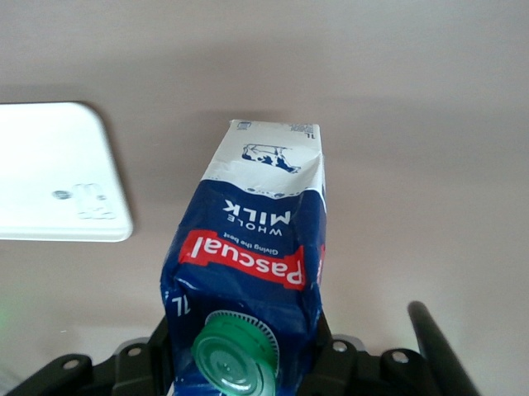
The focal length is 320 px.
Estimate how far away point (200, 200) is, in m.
0.16
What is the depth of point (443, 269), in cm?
48.1
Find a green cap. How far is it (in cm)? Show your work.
Position in the image: (235, 358)
Edge pixels: (193, 355), (275, 355)
Size in the image = 275 − 193 = 82 px
True size ≈ 3.0 cm
Distance from the camera = focal length × true size ÷ size in the image = 320 × 3.0 ÷ 82 = 11.7 cm
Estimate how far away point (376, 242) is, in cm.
47.0
